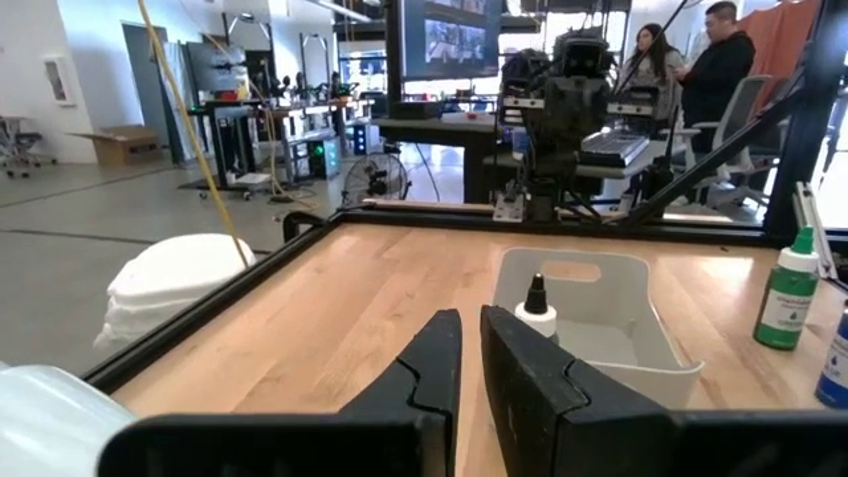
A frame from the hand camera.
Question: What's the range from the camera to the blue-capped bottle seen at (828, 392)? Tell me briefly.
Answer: 34.1 centimeters from the camera.

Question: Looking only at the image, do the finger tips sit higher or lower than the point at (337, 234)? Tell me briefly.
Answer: In the image, the finger tips appear lower than the point at (337, 234).

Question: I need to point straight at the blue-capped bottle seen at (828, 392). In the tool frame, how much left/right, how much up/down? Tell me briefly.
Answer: Shift 31.0 centimeters right and 17.3 centimeters down.

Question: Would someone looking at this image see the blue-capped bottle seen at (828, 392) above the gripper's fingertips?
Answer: No.

